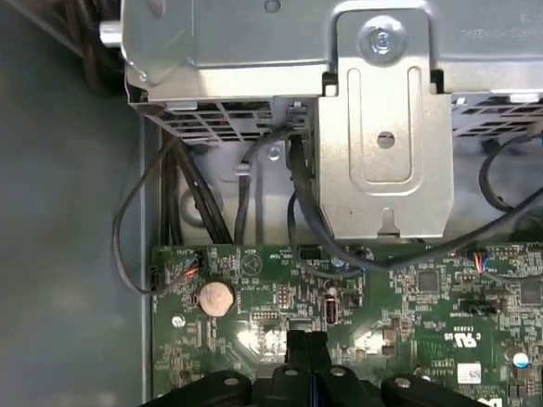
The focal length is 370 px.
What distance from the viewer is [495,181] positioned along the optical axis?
0.228 meters

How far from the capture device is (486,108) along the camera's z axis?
0.158 metres

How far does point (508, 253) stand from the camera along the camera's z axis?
8.36 inches

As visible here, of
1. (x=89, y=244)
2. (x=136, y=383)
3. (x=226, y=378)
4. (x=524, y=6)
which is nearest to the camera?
(x=226, y=378)

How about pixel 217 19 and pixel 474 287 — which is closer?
pixel 217 19

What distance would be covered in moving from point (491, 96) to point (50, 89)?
16.9 cm

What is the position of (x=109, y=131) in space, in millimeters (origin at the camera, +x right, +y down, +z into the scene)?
(-82, -37, 186)

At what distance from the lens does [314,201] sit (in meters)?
0.141

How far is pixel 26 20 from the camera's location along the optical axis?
4.92 inches

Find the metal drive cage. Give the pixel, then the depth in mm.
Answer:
[386,116], 133 mm

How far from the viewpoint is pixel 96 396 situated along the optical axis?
0.545 feet

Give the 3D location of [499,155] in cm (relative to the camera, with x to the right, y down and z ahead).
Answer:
(14.3, -3.0, 22.9)

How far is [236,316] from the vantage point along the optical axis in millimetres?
215

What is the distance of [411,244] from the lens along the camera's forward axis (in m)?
0.212

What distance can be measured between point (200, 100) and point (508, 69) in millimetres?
116

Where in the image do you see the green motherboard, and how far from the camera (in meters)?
[424, 300], 0.213 meters

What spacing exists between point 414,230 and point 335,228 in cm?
2.9

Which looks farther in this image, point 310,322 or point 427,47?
point 310,322

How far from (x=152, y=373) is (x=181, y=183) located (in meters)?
0.115
